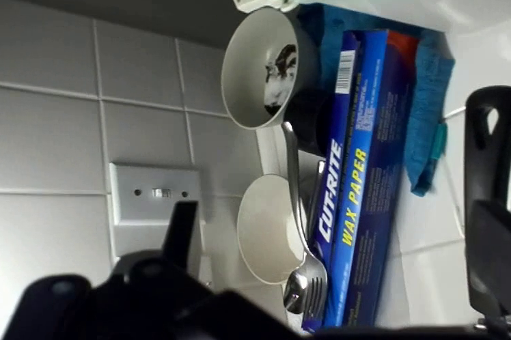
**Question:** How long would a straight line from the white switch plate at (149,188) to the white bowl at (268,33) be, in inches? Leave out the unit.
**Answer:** 9.8

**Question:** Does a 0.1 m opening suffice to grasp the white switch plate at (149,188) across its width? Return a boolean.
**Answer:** true

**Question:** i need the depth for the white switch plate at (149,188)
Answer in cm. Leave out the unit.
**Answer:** 56.1

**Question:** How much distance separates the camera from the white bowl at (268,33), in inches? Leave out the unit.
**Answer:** 25.1

